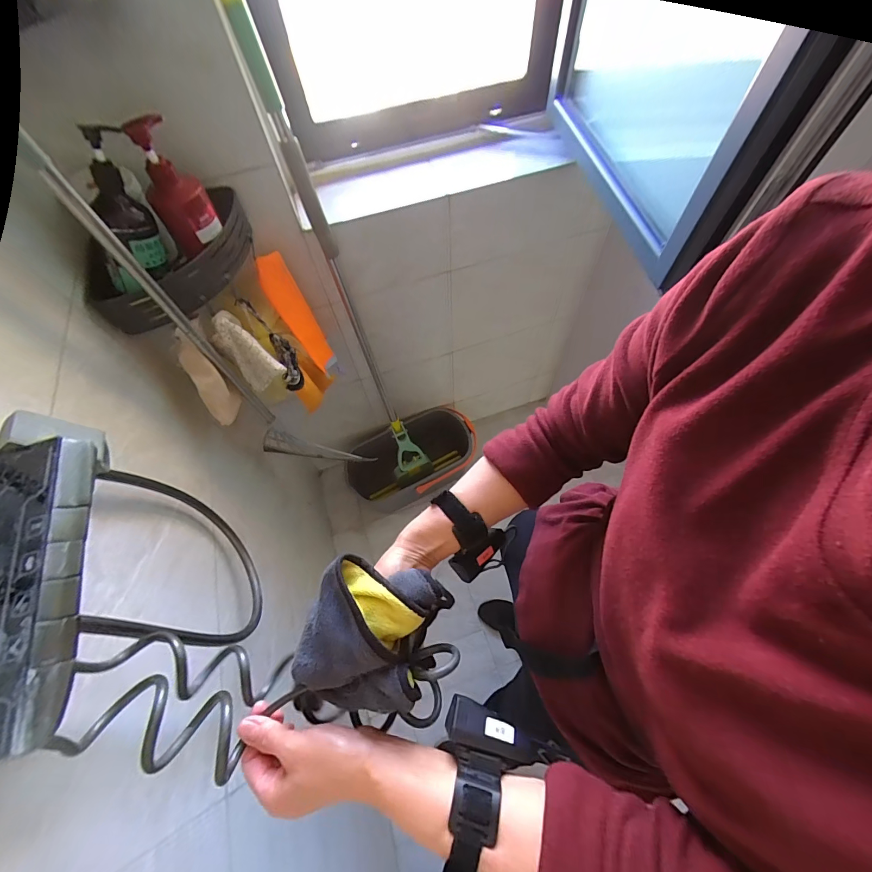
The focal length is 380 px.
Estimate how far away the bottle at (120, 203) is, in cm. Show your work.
Edge pixels: (98, 125), (141, 292)
Physical size ≈ 23.1 cm
Size in pixels = sqrt((141 - 98)^2 + (292 - 125)^2) = 172 px
Depth = focal length * physical size / size in pixels = 380 * 23.1 / 172 = 51.0 cm
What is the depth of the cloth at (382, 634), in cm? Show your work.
Edge pixels: (397, 573), (348, 713)
Physical size ≈ 13.0 cm
Size in pixels = sqrt((397 - 348)^2 + (713 - 573)^2) = 148 px
Depth = focal length * physical size / size in pixels = 380 * 13.0 / 148 = 33.4 cm
